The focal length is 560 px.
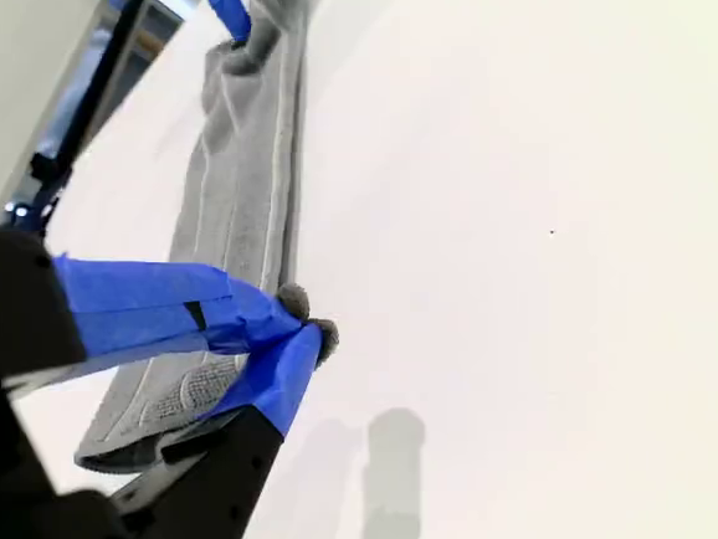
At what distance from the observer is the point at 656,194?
0.445ft

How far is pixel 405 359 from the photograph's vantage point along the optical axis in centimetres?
17.4

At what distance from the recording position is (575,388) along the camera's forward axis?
130 mm

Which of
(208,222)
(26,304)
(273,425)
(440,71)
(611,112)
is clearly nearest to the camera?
(26,304)

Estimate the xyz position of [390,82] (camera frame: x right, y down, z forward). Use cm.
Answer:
(1.4, -8.4, 25.2)

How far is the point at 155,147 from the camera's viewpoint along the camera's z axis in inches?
21.01

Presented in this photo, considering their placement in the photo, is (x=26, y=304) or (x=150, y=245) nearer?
(x=26, y=304)

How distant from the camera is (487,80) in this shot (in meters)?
0.20

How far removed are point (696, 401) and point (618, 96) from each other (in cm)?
8.6

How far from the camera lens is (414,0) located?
27.0 cm

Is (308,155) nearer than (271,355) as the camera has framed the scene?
No

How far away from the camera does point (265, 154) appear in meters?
0.31

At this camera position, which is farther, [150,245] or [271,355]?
[150,245]

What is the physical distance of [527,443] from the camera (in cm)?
13.3

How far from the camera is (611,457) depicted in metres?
0.12

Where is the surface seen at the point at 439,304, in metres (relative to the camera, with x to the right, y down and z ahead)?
(0.025, 0.011, 0.173)

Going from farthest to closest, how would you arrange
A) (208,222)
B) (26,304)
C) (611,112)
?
(208,222) > (611,112) > (26,304)

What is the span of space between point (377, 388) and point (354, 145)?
0.12m

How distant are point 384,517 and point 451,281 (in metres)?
0.07

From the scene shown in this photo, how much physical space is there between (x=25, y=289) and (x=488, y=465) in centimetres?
11.1

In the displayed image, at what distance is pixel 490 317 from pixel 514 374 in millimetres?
19

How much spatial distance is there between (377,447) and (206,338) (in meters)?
0.08

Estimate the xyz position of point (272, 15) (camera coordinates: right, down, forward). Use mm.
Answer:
(-57, -168, 374)
